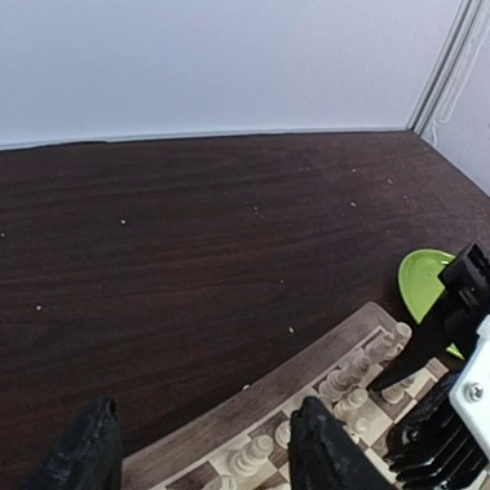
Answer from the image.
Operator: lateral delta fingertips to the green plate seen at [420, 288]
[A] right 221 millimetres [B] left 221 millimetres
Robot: [A]
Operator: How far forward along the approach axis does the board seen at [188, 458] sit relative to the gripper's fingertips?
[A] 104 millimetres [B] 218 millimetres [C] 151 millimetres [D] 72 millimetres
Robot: [D]
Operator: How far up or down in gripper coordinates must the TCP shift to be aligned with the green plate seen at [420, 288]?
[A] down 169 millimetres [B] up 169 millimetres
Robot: [A]
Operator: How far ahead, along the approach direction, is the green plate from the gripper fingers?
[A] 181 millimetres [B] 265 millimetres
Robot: [B]
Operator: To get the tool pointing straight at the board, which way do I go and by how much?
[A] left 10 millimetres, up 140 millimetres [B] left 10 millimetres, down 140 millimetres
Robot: [B]
